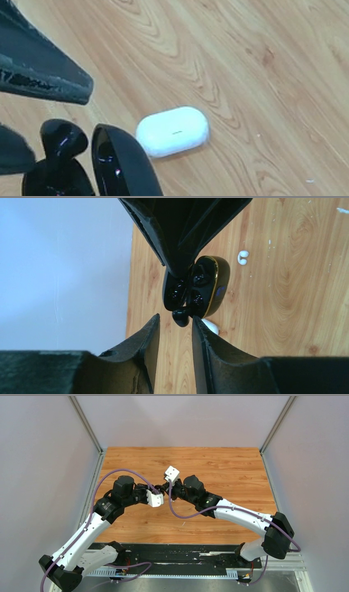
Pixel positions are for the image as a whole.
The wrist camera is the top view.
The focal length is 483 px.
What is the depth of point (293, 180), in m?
0.445
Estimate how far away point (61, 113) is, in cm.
45.2
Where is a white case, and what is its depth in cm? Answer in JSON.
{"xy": [171, 130], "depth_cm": 42.7}
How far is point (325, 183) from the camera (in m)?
0.447
